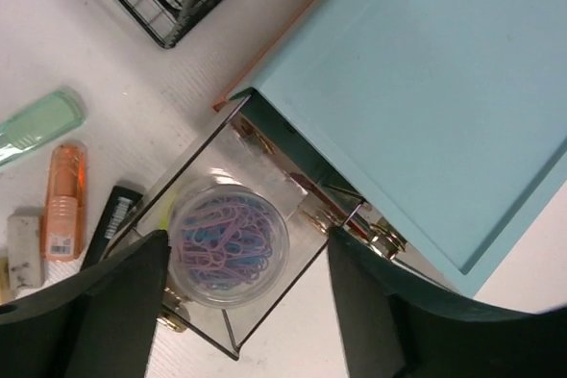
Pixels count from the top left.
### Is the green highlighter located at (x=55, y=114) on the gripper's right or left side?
left

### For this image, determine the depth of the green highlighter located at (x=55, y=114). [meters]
about 0.26 m

